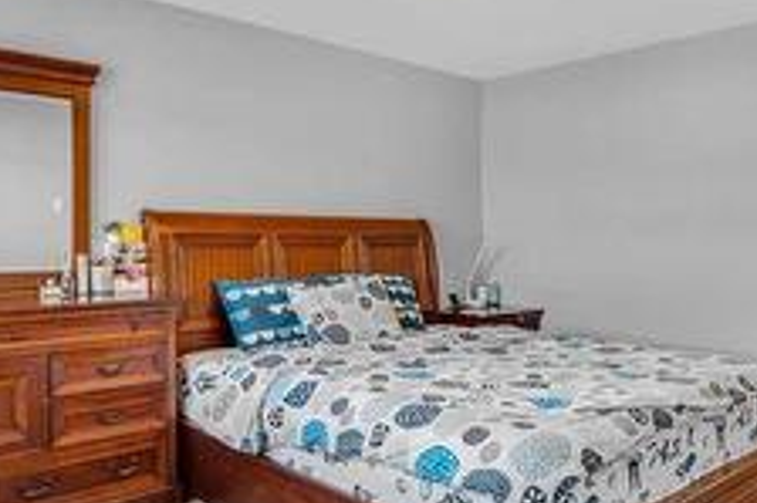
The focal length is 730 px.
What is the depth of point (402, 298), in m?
4.24
